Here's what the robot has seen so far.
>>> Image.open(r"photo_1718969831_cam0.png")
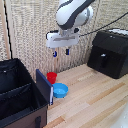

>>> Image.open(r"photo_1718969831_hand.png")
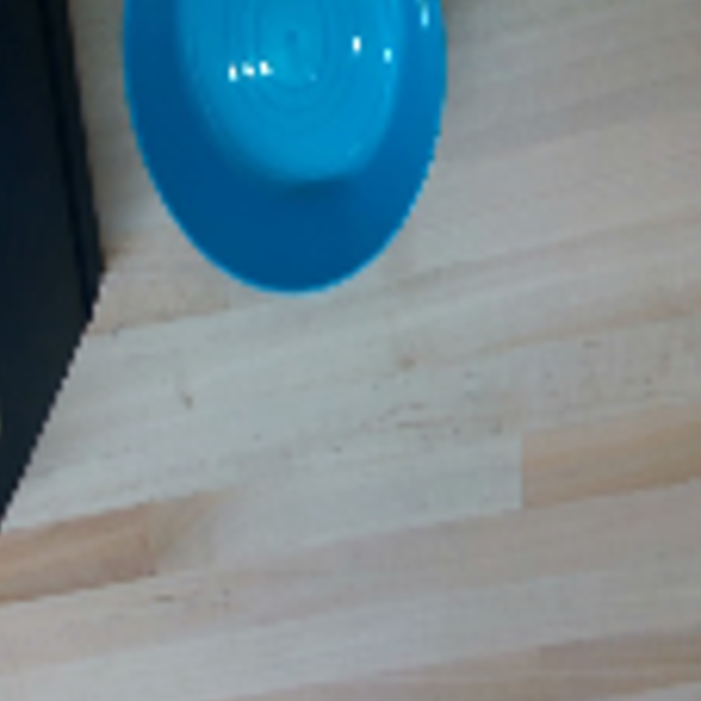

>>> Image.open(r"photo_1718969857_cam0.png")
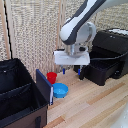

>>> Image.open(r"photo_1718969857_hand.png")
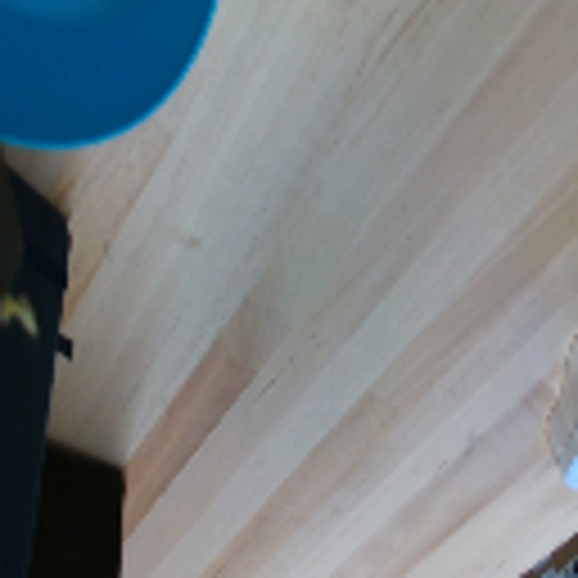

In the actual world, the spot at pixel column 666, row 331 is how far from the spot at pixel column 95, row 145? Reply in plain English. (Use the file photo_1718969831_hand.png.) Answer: Going straight from the spot at pixel column 666, row 331 to the spot at pixel column 95, row 145 covers 10.6 inches.
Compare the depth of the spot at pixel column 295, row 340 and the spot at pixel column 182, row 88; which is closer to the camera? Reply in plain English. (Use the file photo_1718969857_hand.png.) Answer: Of the spot at pixel column 295, row 340 and the spot at pixel column 182, row 88, the lower depth value goes to the spot at pixel column 182, row 88.
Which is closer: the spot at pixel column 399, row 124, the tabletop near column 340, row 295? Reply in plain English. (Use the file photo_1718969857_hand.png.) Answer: Out of the spot at pixel column 399, row 124 and the tabletop near column 340, row 295, closest to the camera is the spot at pixel column 399, row 124.
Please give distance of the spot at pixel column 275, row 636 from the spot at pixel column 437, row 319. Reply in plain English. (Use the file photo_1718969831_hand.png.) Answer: Going straight from the spot at pixel column 275, row 636 to the spot at pixel column 437, row 319 covers 6.3 inches.
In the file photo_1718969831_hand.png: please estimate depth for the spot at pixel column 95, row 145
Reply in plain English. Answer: The scene depth at the spot at pixel column 95, row 145 is 13.0 inches.
